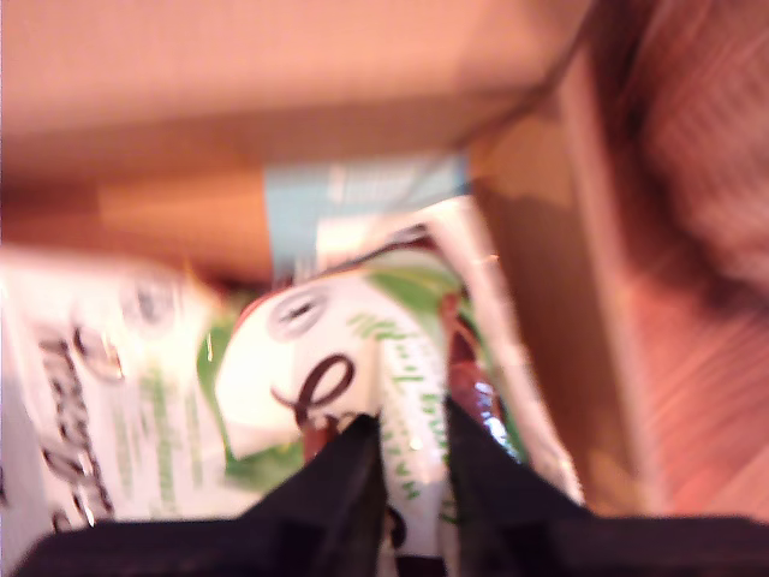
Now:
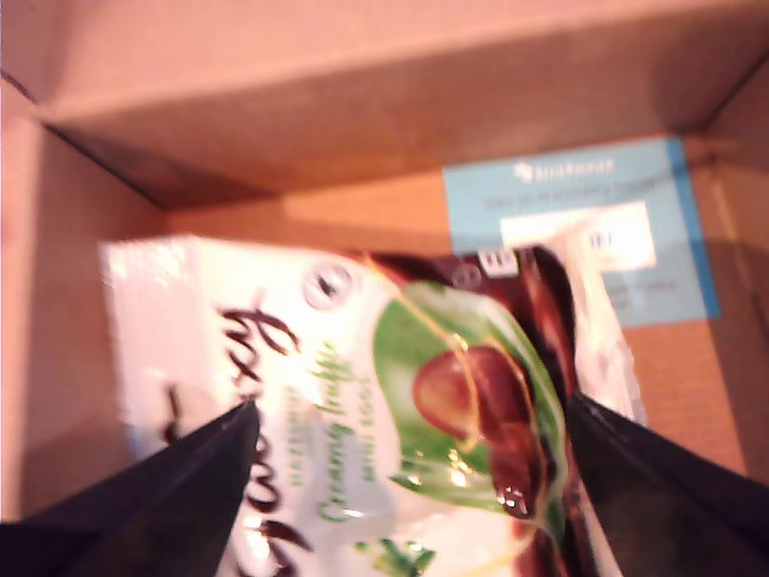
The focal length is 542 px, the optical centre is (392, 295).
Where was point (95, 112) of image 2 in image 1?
out of view
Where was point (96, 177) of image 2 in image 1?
out of view
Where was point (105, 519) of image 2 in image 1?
on the gripper
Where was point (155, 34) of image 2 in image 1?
out of view
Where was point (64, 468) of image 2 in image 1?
out of view
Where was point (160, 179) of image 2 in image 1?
out of view
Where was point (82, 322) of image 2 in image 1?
out of view
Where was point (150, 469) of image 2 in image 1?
on the gripper
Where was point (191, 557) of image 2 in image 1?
on the gripper
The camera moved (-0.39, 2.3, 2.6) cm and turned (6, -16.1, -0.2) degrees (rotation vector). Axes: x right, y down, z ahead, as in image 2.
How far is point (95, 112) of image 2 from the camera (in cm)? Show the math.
Same point in image 1: out of view, so can't triangulate
Estimated depth ≈ 13.5 cm
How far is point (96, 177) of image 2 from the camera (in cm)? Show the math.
Same point in image 1: out of view, so can't triangulate
Estimated depth ≈ 15.3 cm
